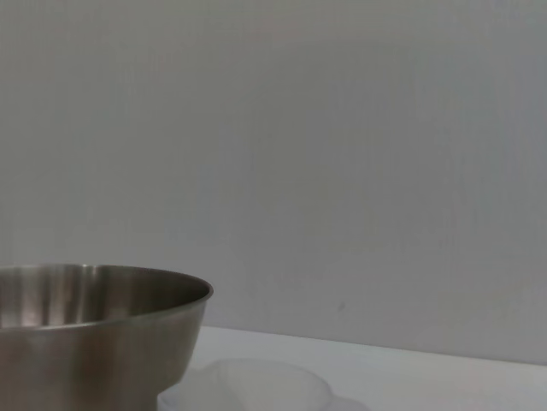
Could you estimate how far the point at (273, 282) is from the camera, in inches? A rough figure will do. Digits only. 23
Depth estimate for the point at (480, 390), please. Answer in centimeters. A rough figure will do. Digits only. 46
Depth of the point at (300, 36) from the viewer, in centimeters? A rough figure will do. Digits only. 54
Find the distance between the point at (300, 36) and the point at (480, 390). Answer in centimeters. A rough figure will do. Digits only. 38
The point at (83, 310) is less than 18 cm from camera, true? nope
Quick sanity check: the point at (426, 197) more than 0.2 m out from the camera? yep
